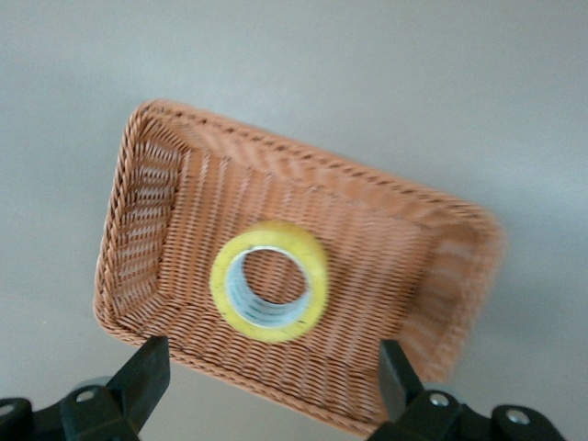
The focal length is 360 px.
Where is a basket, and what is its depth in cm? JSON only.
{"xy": [148, 210], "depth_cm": 36.5}
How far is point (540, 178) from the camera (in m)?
0.334
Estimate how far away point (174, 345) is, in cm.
36.5
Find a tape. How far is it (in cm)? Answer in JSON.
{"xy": [319, 279], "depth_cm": 32.5}
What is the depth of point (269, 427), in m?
0.434
